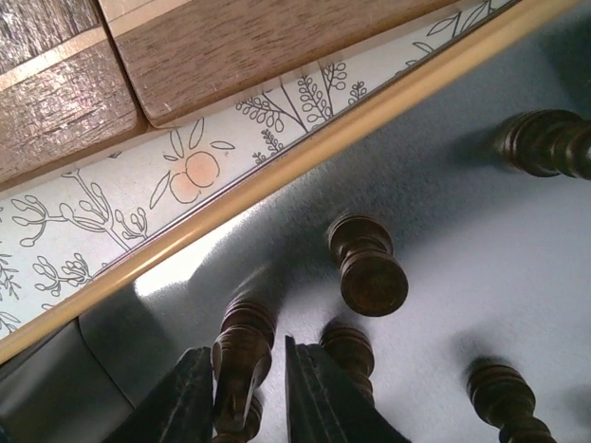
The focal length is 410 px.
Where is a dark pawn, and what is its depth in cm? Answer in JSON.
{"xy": [374, 286], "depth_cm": 8.5}
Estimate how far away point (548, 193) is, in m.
0.104
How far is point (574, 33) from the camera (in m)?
0.094
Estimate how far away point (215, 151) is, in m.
0.118
